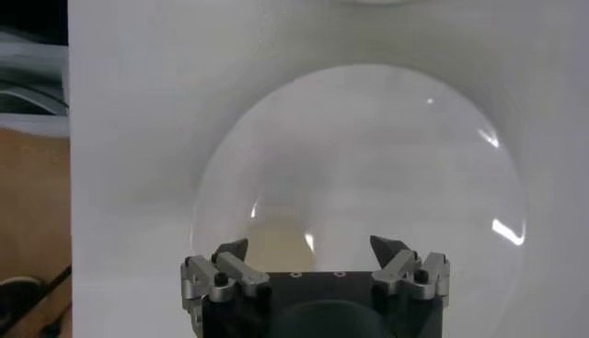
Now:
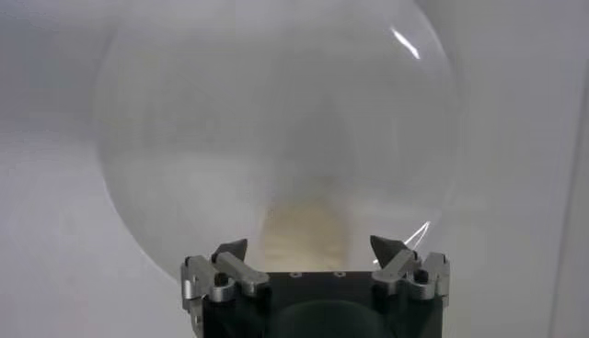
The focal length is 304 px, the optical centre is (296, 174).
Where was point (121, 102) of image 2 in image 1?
[211, 214]
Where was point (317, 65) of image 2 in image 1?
[386, 168]
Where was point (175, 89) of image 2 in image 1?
[256, 197]
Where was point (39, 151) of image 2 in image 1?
[136, 253]
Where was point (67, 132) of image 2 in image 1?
[160, 236]
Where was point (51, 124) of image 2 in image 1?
[146, 229]
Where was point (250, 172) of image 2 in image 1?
[323, 267]
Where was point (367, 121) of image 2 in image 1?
[432, 217]
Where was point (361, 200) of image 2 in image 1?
hidden
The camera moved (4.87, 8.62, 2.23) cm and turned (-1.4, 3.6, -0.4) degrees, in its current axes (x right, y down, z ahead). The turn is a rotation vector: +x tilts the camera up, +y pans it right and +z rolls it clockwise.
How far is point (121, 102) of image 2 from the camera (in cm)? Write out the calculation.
Same point in image 1: (211, 214)
Lens distortion: small
Corrected for the turn = (211, 214) rotated by (1.4, -3.6, 0.4) degrees = (190, 207)
Disparity in y = 207 - 102 = 105 px
Pixels from centre = 207 - 174 = 33 px
Depth = (focal length × move down - pixels from centre × move ahead) / disparity = (304 × 8.62 - 33 × 2.23) / 105 = (2620.48 - 73.59) / 105 = 2546.89 / 105 = 24.3 cm
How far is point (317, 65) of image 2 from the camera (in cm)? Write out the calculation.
Same point in image 1: (386, 168)
Lens distortion: small
Corrected for the turn = (386, 168) rotated by (1.4, -3.6, 0.4) degrees = (366, 161)
Disparity in y = 161 - 65 = 96 px
Pixels from centre = 161 - 174 = -13 px
Depth = (focal length × move down - pixels from centre × move ahead) / disparity = (304 × 8.62 - (-13) × 2.23) / 96 = (2620.48 - (-28.99)) / 96 = 2649.47 / 96 = 27.6 cm
